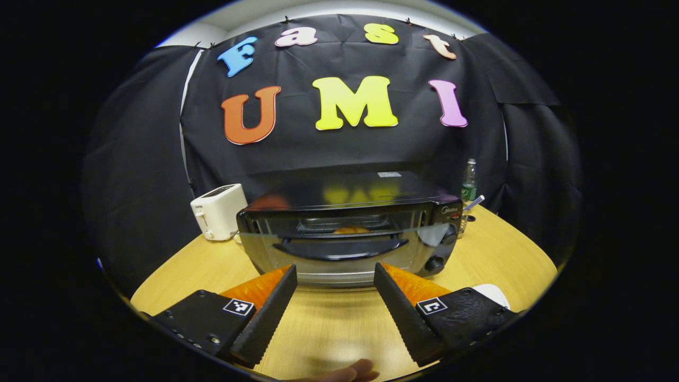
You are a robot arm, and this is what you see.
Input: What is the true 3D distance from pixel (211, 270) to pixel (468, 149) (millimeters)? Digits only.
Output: 1043
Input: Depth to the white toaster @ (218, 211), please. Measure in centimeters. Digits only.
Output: 40.4
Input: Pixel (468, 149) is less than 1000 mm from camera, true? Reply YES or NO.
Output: YES
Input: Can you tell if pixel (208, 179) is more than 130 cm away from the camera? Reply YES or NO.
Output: NO
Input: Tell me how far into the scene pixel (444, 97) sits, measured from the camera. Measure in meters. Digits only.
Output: 0.516
